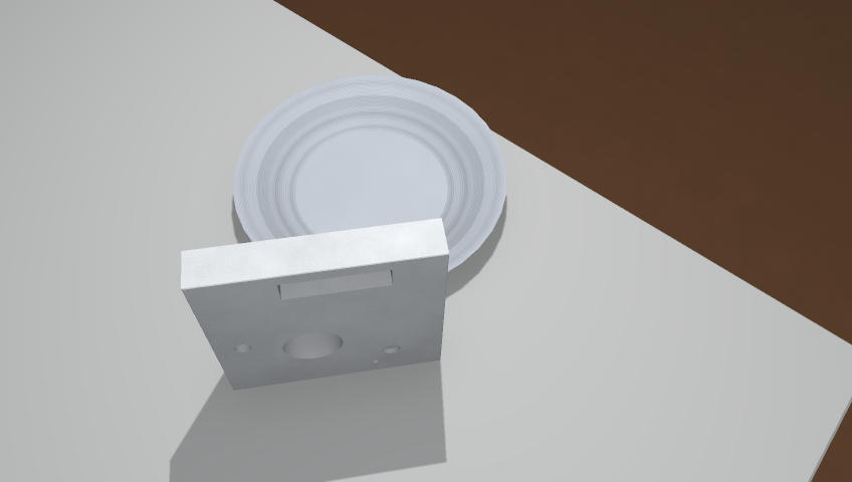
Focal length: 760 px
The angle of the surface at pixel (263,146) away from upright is 63 degrees.
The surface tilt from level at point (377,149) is 0 degrees.
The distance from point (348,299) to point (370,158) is 21.1 centimetres.
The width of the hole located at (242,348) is 1.0 centimetres.
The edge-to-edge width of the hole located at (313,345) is 3.7 centimetres.
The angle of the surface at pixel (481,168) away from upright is 63 degrees.
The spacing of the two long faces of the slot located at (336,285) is 1.7 centimetres.
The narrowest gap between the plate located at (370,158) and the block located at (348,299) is 2.3 centimetres.
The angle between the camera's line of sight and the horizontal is 57 degrees.
